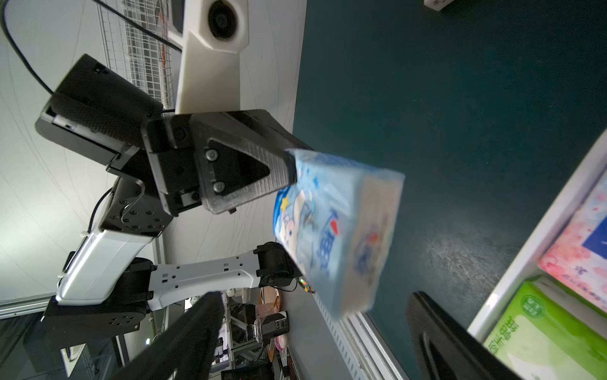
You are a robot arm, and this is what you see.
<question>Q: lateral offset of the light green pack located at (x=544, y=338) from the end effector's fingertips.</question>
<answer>Right by 142 mm</answer>
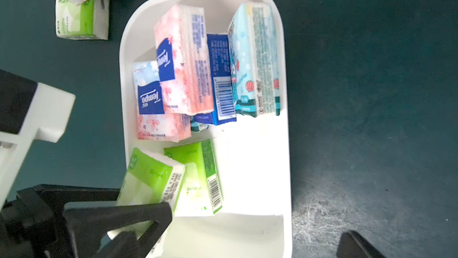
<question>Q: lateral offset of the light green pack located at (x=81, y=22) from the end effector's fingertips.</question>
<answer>Left by 206 mm</answer>
